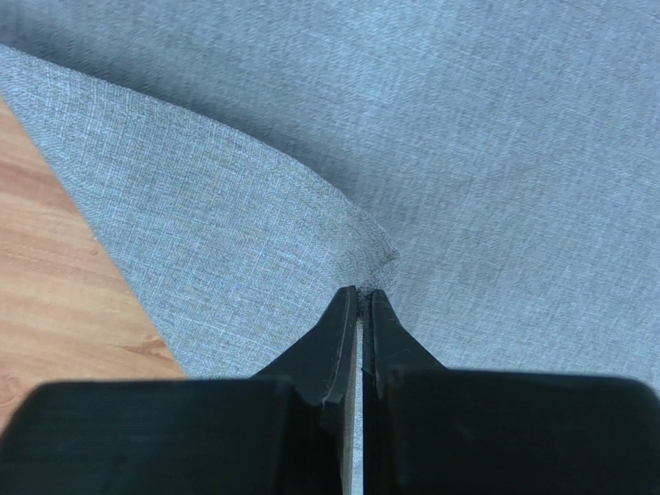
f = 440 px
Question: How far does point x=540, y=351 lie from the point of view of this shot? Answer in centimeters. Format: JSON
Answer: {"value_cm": 24.5}

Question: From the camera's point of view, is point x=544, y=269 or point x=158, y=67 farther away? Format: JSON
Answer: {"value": "point x=544, y=269"}

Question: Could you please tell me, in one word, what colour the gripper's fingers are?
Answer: Black

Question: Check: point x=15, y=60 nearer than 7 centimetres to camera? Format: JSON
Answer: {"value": false}

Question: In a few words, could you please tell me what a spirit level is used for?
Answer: Checking whether a surface is level.

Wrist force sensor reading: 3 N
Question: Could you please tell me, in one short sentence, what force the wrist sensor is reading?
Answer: The wrist force sensor reads 3 N.

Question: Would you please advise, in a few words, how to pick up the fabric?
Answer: Pinch a raised fold and lift gently.

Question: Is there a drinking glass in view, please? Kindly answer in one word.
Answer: No

